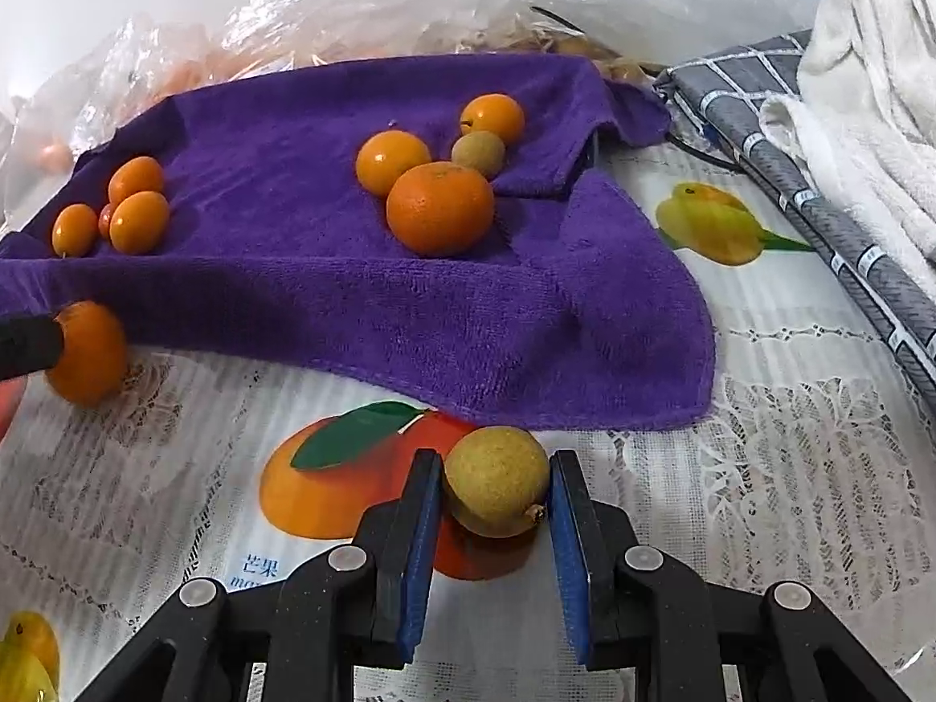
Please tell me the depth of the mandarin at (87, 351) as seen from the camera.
14.0 cm.

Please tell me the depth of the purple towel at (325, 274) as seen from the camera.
13.9 cm.

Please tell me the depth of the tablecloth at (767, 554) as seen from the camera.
11.0 cm.

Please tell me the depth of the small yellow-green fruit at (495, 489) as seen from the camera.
10.5 cm.

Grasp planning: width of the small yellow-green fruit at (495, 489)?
2.4 cm.

